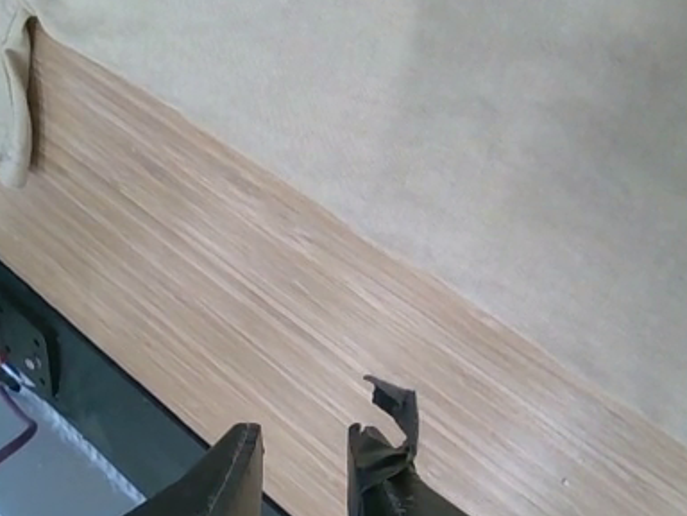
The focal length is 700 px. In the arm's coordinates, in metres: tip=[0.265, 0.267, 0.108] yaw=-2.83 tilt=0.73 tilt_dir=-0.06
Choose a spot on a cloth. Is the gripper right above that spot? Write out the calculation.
Cloth: at (612, 128)
Spot straight below the gripper: (508, 272)
Gap right in the image ≈ 0.020 m
Gap up in the image ≈ 0.048 m
Image right, in the arm's axes = (cos(yaw), sin(yaw)) = (cos(-2.83), sin(-2.83)) = (-0.952, -0.307)
Image up, in the arm's axes = (-sin(yaw), cos(yaw)) = (0.307, -0.952)
Move = gap right × image right + gap up × image up = 0.020 × (-0.952, -0.307) + 0.048 × (0.307, -0.952) = (-0.004, -0.052) m
Goal = tip + move = (0.265, 0.267) + (-0.004, -0.052) = (0.261, 0.215) m
Length of the move = √((-0.004)² + (-0.052)²) = 0.052 m
Lined up (within 0.02 m)? 0.052 ≥ 0.02, so no
